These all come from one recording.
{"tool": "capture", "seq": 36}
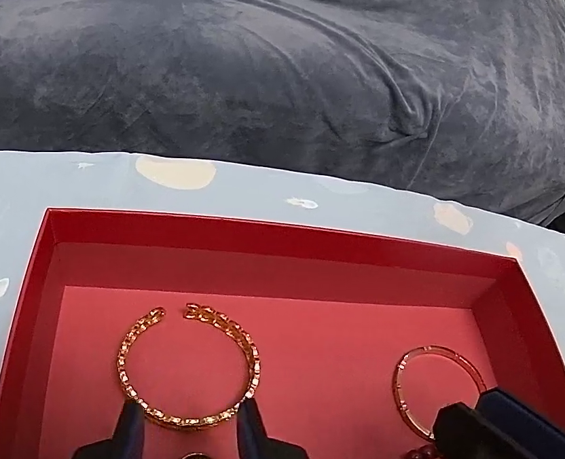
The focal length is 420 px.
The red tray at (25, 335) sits 115 millimeters from the camera.
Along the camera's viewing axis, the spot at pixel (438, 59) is 811 millimeters out.
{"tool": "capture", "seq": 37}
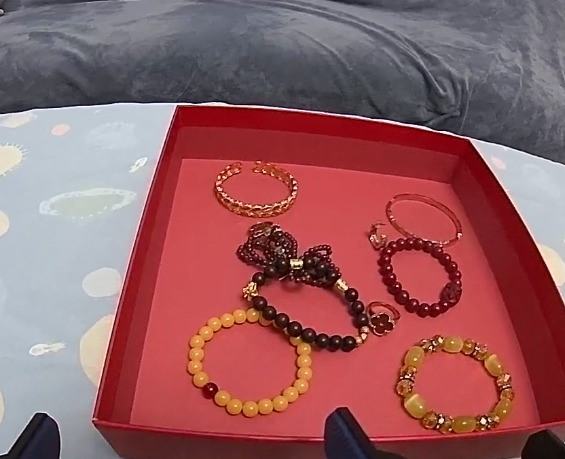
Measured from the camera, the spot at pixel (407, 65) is 811 millimeters away.
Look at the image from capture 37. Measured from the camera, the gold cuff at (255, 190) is 309 millimeters away.
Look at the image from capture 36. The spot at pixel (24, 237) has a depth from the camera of 189 millimeters.
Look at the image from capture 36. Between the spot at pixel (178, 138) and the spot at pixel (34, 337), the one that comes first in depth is the spot at pixel (34, 337).
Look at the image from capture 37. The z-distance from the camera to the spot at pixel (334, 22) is 833 millimeters.
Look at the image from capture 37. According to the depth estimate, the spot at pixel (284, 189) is 314 millimeters from the camera.
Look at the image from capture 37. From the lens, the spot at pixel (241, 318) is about 221 millimeters away.
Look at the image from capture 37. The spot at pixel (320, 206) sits 306 millimeters from the camera.
